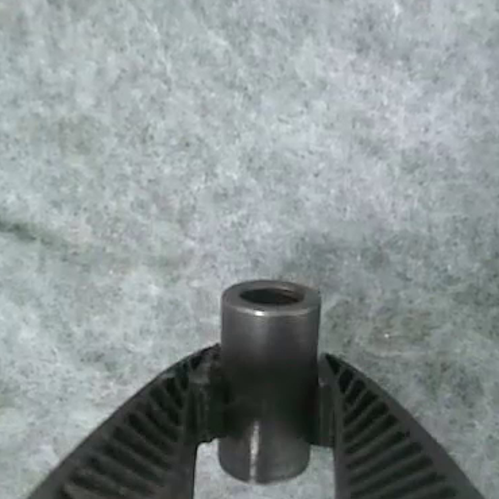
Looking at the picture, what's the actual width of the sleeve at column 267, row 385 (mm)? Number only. 18
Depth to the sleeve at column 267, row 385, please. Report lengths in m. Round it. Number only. 0.12
